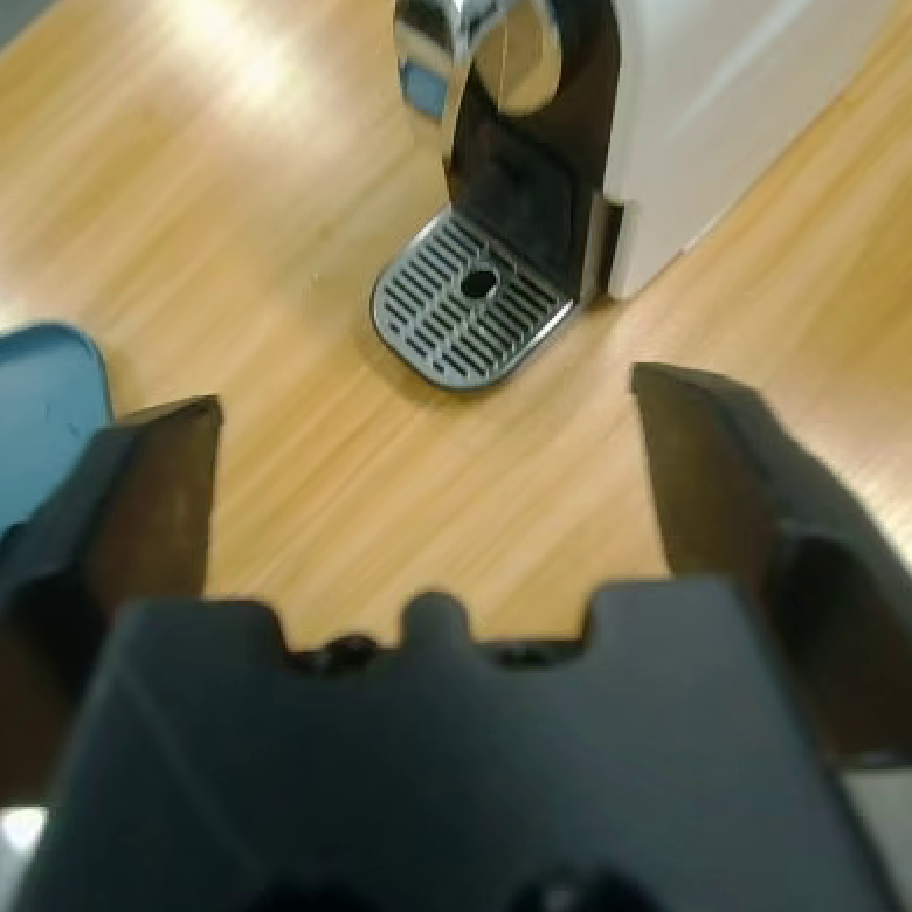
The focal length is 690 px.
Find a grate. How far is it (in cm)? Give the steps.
Position in the image: (464, 312)
Endpoints: (403, 250), (523, 361)
Span in the image = sqrt((523 - 403)**2 + (361 - 250)**2) = 163 px
True span ~ 8.3 cm
Distance = focal length * true span / span in the image = 690 * 8.3 / 163 = 35.1 cm
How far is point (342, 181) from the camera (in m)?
0.39
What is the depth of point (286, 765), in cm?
4.7
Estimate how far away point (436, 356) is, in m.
0.33
